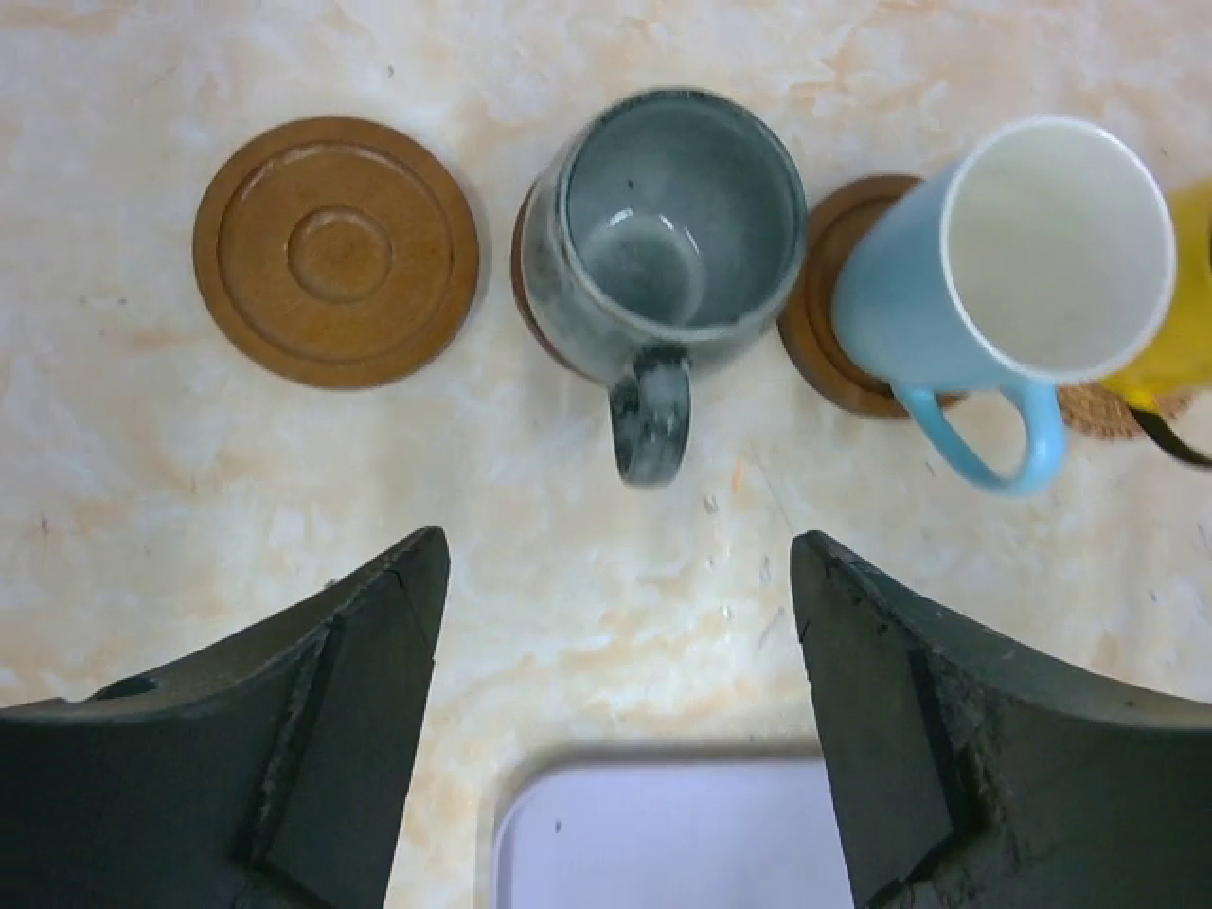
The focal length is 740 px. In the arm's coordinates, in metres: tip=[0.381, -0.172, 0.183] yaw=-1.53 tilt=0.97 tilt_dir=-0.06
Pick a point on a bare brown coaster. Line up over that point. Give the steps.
Bare brown coaster: at (338, 250)
Spot straight below the gripper: (567, 538)
Offset right in the picture ≈ -0.094 m
Offset up in the picture ≈ 0.115 m
Picture right, in the arm's axes = (cos(yaw), sin(yaw)) = (cos(-1.53), sin(-1.53)) = (0.041, -0.999)
Picture up, in the arm's axes = (-sin(yaw), cos(yaw)) = (0.999, 0.041)
Move = offset right * picture right + offset up * picture up = -0.094 * (0.041, -0.999) + 0.115 * (0.999, 0.041) = (0.111, 0.099) m
Target = tip + move = (0.381, -0.172) + (0.111, 0.099) = (0.492, -0.073) m
Length of the move = sqrt(0.111^2 + 0.099^2) = 0.149 m
Lined up already (within 0.02 m)? 0.149 >= 0.02, so no
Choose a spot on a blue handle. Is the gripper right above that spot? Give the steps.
Blue handle: at (1044, 436)
Spot straight below the gripper: (567, 538)
Offset right in the picture ≈ 0.142 m
Offset up in the picture ≈ 0.032 m
Picture right, in the arm's axes = (cos(yaw), sin(yaw)) = (cos(-1.53), sin(-1.53)) = (0.041, -0.999)
Picture up, in the arm's axes = (-sin(yaw), cos(yaw)) = (0.999, 0.041)
Move = offset right * picture right + offset up * picture up = 0.142 * (0.041, -0.999) + 0.032 * (0.999, 0.041) = (0.038, -0.141) m
Target = tip + move = (0.381, -0.172) + (0.038, -0.141) = (0.419, -0.313) m
Length of the move = sqrt(0.038^2 + (-0.141)^2) = 0.146 m
Lined up (within 0.02 m)? 0.146 >= 0.02, so no
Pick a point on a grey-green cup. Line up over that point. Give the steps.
Grey-green cup: at (663, 209)
Spot straight below the gripper: (567, 538)
Offset right in the picture ≈ 0.038 m
Offset up in the picture ≈ 0.136 m
Picture right, in the arm's axes = (cos(yaw), sin(yaw)) = (cos(-1.53), sin(-1.53)) = (0.041, -0.999)
Picture up, in the arm's axes = (-sin(yaw), cos(yaw)) = (0.999, 0.041)
Move = offset right * picture right + offset up * picture up = 0.038 * (0.041, -0.999) + 0.136 * (0.999, 0.041) = (0.137, -0.032) m
Target = tip + move = (0.381, -0.172) + (0.137, -0.032) = (0.518, -0.204) m
Length of the move = sqrt(0.137^2 + (-0.032)^2) = 0.141 m
Lined up already (within 0.02 m)? 0.141 >= 0.02, so no
